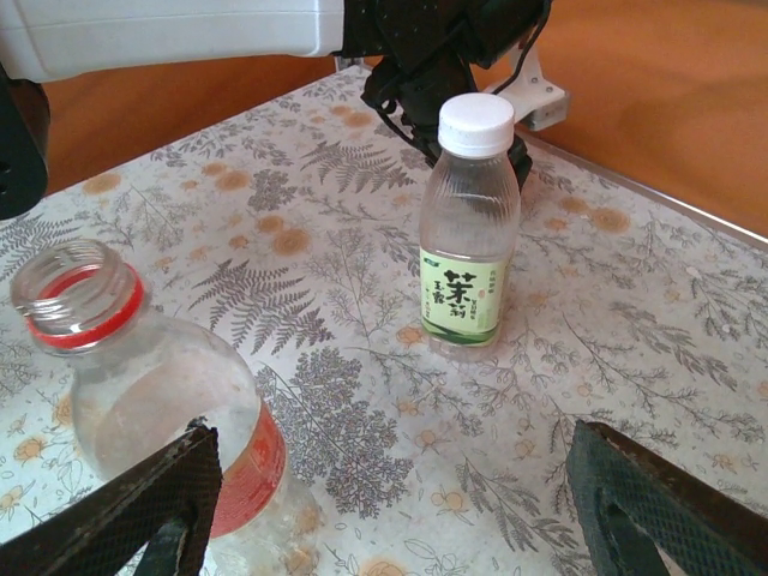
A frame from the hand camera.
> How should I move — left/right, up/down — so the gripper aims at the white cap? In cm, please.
4.3 right, then 4.1 up
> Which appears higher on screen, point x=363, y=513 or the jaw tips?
The jaw tips.
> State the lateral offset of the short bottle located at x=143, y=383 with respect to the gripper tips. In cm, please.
7.6 left
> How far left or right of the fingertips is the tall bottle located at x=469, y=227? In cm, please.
4.7 right
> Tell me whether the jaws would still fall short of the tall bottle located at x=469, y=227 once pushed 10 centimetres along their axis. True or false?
True.
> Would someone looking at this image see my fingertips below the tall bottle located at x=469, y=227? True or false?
True.
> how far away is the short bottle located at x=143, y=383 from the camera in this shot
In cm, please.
14.1
